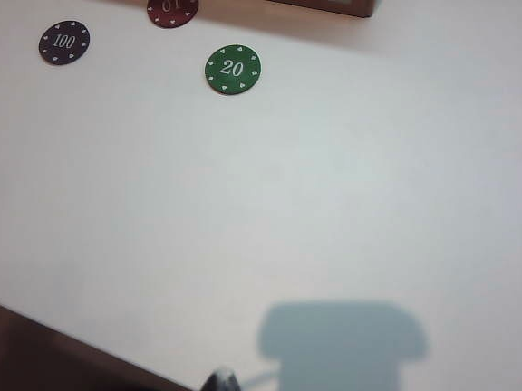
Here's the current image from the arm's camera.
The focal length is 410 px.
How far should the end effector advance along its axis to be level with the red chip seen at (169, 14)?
In the gripper's forward direction, the gap from the tips to the red chip seen at (169, 14) measures 27.5 centimetres.
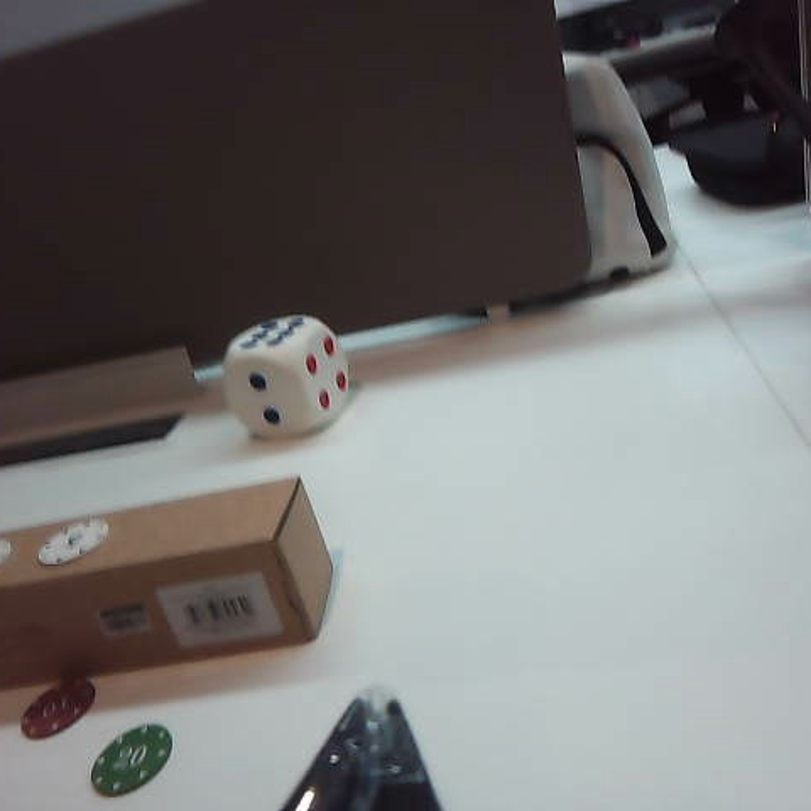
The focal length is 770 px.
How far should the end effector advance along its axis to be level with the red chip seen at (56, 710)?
In the gripper's forward direction, the gap from the tips to the red chip seen at (56, 710) measures 20.3 centimetres.
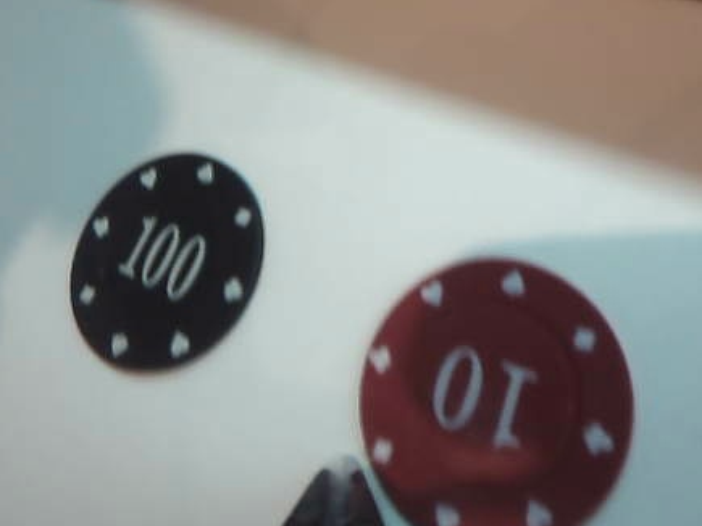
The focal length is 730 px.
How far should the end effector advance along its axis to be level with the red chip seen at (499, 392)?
In the gripper's forward direction, the gap from the tips to the red chip seen at (499, 392) measures 1.2 centimetres.
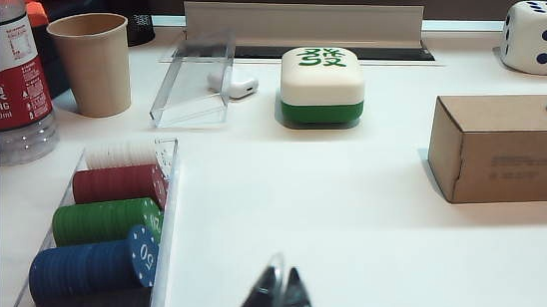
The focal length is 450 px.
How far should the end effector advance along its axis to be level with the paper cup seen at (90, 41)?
In the gripper's forward direction, the gap from the tips to the paper cup seen at (90, 41) measures 34.3 centimetres.
